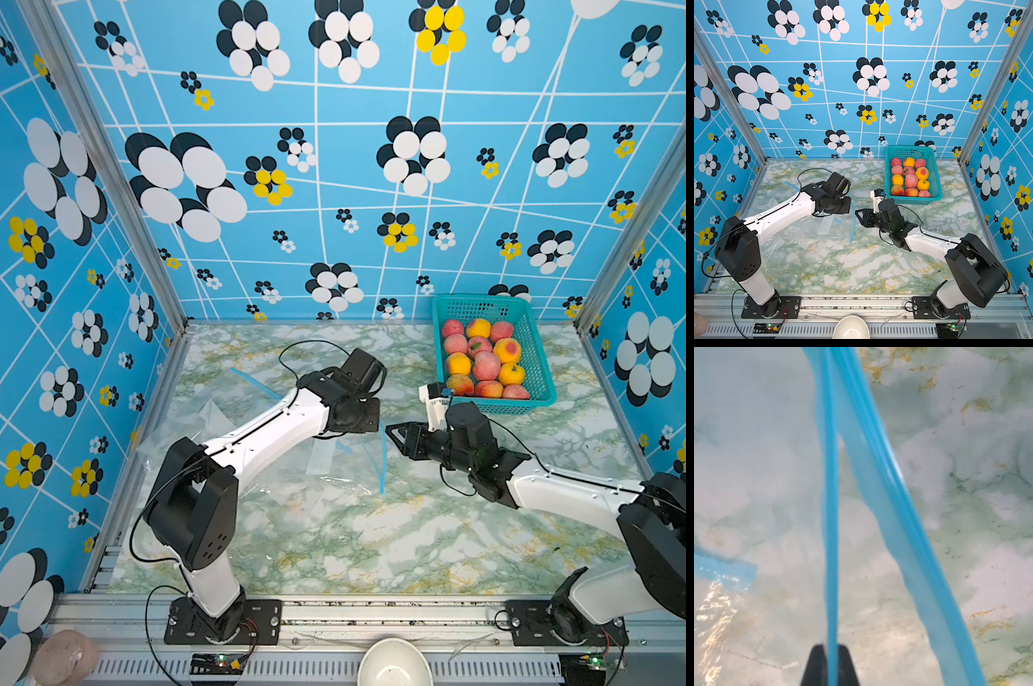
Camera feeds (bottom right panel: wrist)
Find the depth of the zip-top bag located at 750,400. [inches]
Estimated at 7.5 inches.
How far does point 914,624 lie from the point of view of this shot? [inches]
9.5 inches, roughly.
Is point 903,612 farther from the camera than point 702,652, or is it the other way around?
That's point 903,612.
How far back from the lens is point 847,630? [inches]
That's 9.0 inches.
How far away from the viewer does point 794,544 sit? [inches]
Point 794,544 sits about 8.3 inches away.
please estimate depth for point 1017,470
[inches]
9.8 inches from the camera.
Estimate the camera's range to point 1009,371. [inches]
It's about 9.4 inches away.
